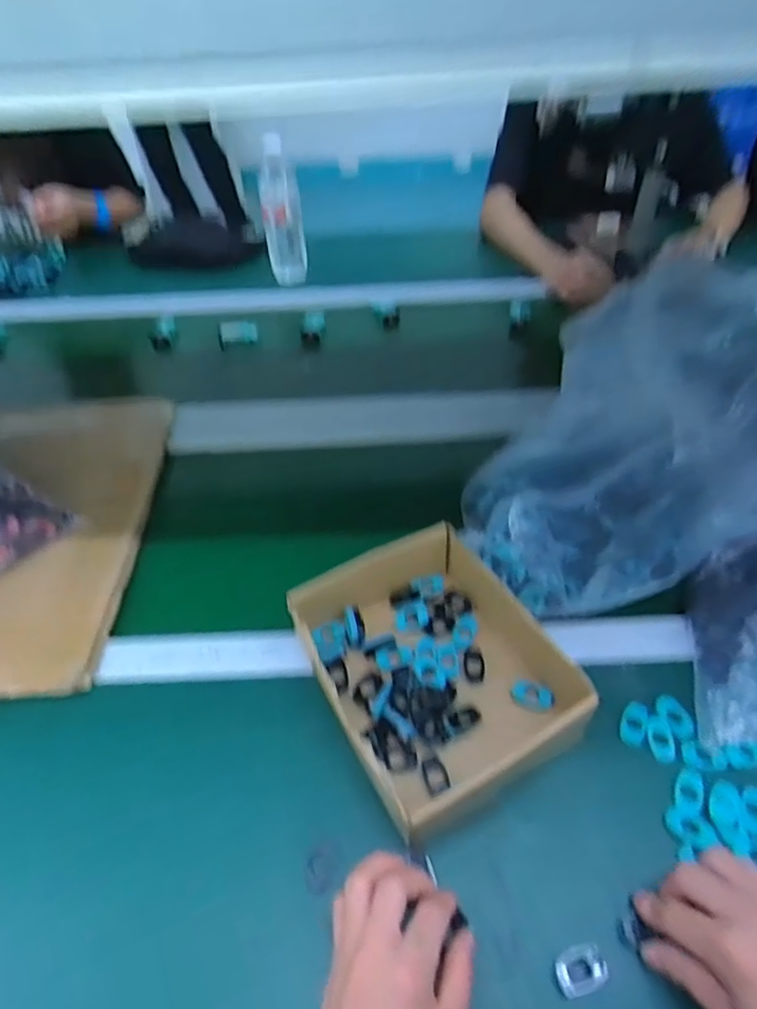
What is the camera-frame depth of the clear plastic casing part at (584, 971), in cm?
36.8
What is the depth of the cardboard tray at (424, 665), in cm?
49.5
